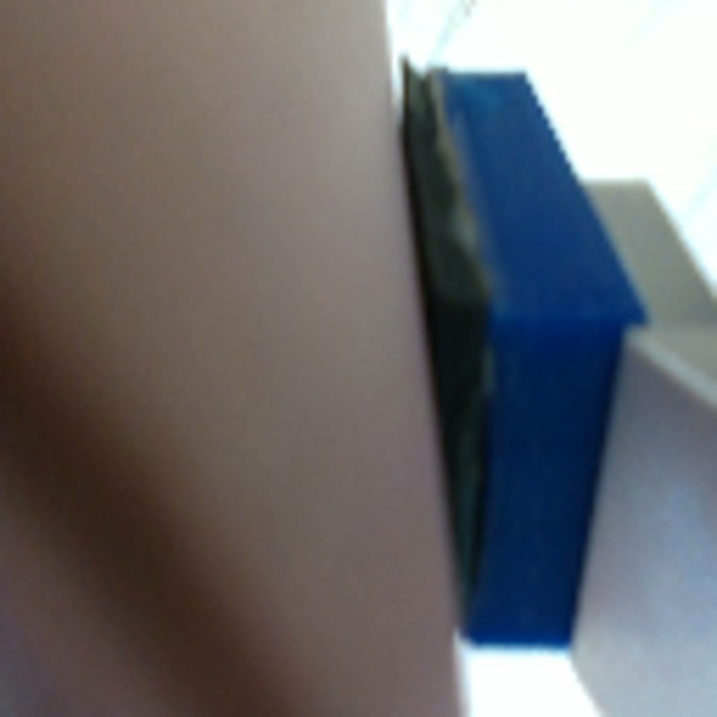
Give the 3D distance separating the spot at (462,42) and the spot at (518,36). (in centimeters)
~2.6 centimetres
Is the spot at (691,187) less than 70 centimetres out from the lens?
Yes
the depth at the spot at (663,86)? (in centimeters)
~33.1 centimetres
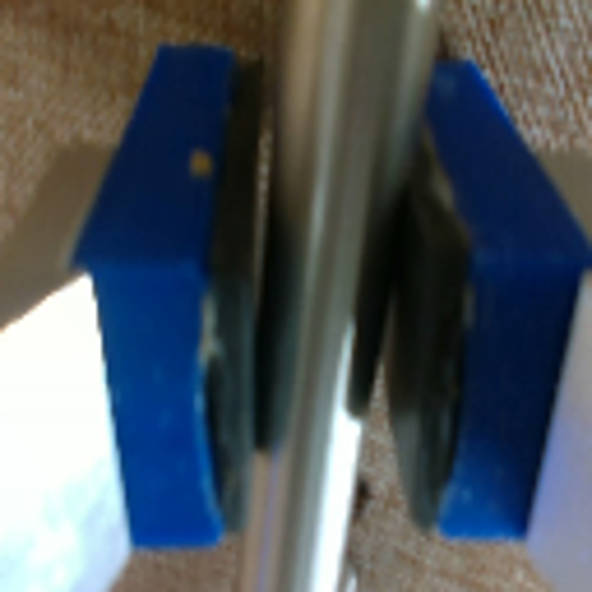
Give the 3D distance separating the spot at (43,99) and the spot at (85,127). (in centimeters)
~1.9 centimetres
Is the spot at (43,99) less than 39 centimetres out from the lens?
Yes
the depth at the spot at (548,108)? (in centimeters)
~19.9 centimetres
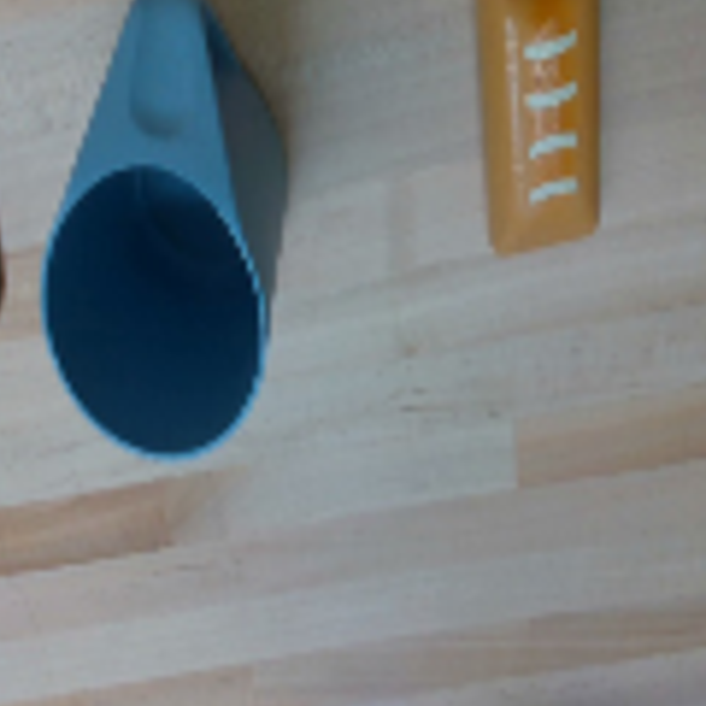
Give the 3D distance separating the spot at (191,697) and the spot at (497,397). (in centimeters)
~24.0 centimetres
Is the blue mug at (167,267) less than 67 centimetres out from the lens?
Yes
the depth at the spot at (414,379)? (in centimeters)
~37.5 centimetres
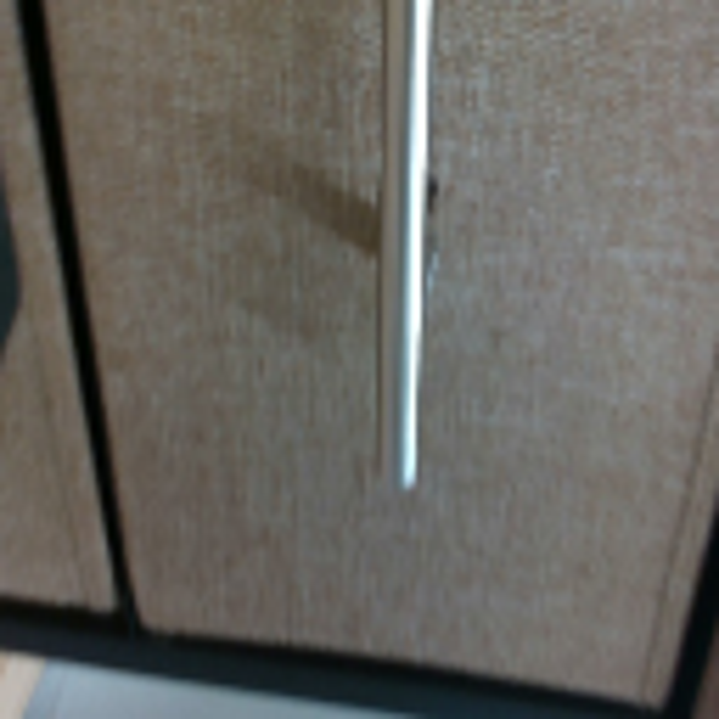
Give the 3D distance separating the spot at (8,682) and the spot at (25,682). (in centimeters)
~2.5 centimetres
Is the spot at (25,682) less than 120 centimetres out from the lens?
Yes
the depth at the spot at (8,682)? (in centimeters)
~59.9 centimetres
